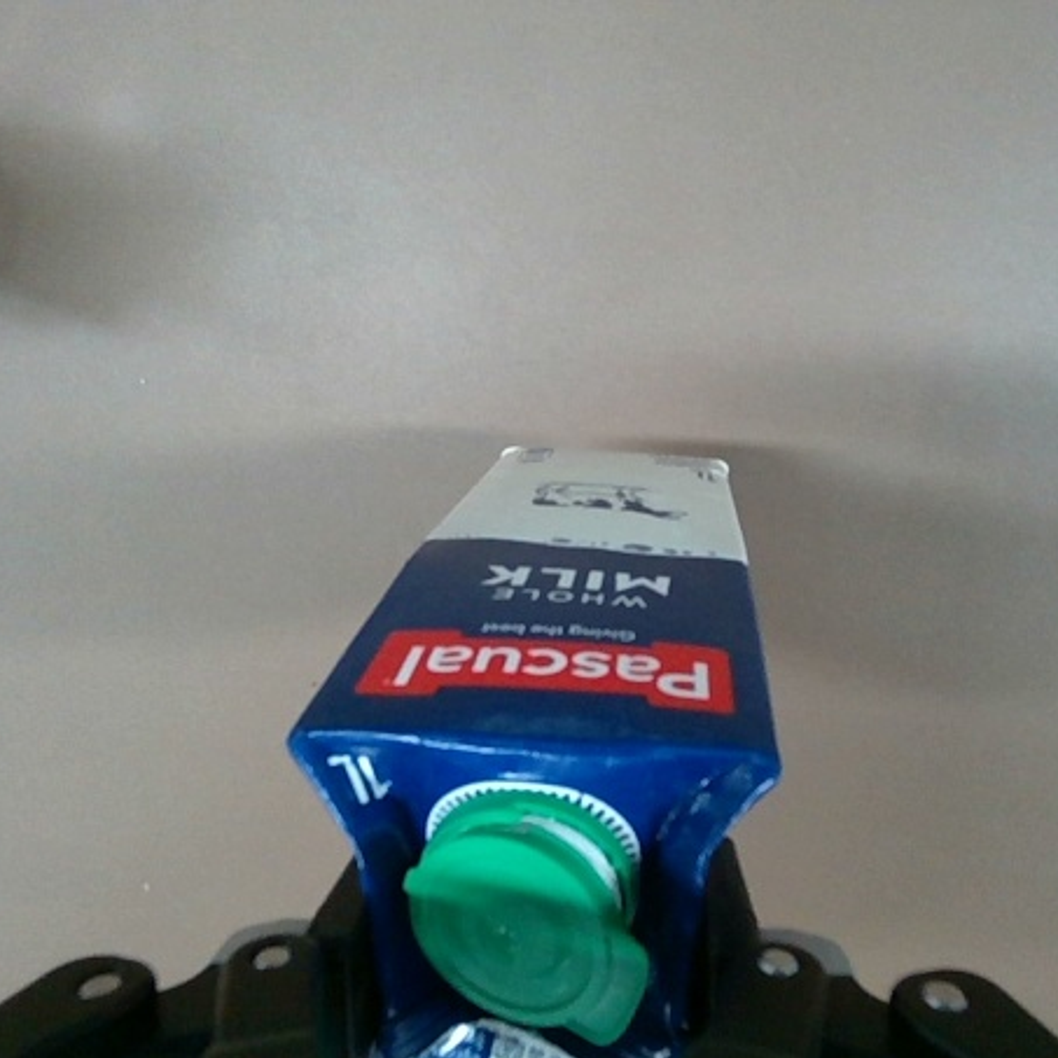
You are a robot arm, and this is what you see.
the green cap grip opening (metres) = 0.03
